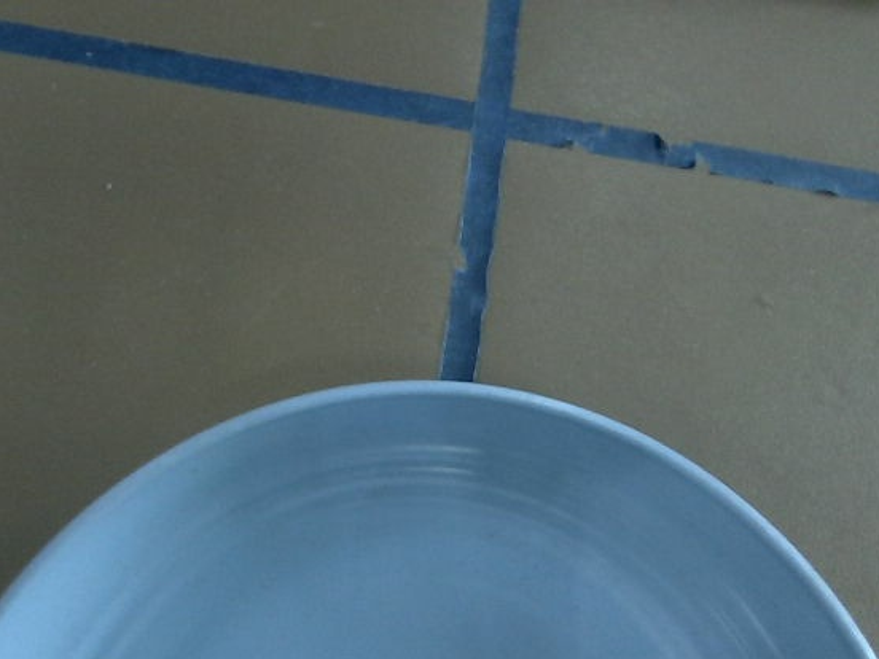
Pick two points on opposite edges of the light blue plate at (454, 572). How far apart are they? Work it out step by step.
Real size ~ 17.0 cm
Edge pixels: (24, 573), (814, 573)
Apparent size = 814 - 24 = 790 px
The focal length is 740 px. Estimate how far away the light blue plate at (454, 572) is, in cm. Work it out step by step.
Depth = focal length * real size / apparent size = 740 * 17.0 / 790 = 15.9 cm
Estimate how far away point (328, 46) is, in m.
0.210
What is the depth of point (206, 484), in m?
0.162
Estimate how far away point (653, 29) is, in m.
0.217
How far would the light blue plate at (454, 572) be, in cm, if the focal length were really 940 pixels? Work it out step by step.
Depth = focal length * real size / apparent size = 940 * 17.0 / 790 = 20.2 cm
